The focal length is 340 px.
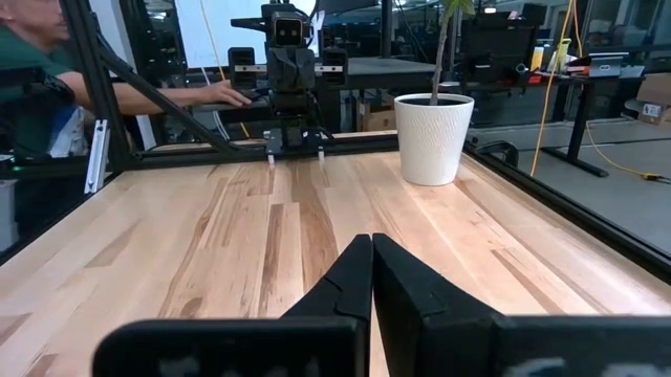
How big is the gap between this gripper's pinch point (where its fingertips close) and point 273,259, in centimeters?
30.8

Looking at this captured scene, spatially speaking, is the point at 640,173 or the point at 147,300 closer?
the point at 147,300

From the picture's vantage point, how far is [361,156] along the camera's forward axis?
71.7 cm

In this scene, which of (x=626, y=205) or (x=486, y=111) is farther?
(x=486, y=111)

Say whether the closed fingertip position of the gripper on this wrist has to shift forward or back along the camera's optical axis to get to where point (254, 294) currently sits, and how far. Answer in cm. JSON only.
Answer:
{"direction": "forward", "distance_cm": 23.3}

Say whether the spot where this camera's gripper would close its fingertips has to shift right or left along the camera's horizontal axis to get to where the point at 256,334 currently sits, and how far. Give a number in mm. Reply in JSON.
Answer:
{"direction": "left", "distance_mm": 19}

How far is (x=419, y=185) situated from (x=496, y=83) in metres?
2.04

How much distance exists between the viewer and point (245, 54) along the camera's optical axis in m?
0.57

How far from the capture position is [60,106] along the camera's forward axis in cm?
83.5

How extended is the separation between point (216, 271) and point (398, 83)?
89.3 centimetres

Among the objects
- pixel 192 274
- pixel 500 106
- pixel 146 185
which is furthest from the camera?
pixel 500 106

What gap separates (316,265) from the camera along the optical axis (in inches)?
15.12

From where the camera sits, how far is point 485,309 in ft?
0.20

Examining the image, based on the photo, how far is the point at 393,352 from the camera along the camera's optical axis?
7.8 centimetres

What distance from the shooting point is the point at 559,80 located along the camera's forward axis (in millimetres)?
2440

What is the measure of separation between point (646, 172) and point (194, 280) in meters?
3.45

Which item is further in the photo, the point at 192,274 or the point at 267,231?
the point at 267,231

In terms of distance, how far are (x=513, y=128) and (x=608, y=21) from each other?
1473 millimetres

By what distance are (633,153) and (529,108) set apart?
1035 mm

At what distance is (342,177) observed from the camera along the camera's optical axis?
618 millimetres

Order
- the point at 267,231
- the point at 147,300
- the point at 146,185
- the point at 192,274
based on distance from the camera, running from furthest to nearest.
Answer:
the point at 146,185, the point at 267,231, the point at 192,274, the point at 147,300

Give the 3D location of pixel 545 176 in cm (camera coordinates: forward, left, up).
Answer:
(265.1, -159.5, 9.4)

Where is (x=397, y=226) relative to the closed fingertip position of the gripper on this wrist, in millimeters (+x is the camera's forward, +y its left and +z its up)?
(346, -64, -33)

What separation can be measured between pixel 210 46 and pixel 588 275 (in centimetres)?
306.5

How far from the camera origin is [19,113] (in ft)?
2.38

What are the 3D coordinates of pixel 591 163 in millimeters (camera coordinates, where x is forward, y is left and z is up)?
(2841, -2103, 207)

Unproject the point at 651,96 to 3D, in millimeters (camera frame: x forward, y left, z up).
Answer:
(3646, -3344, 991)
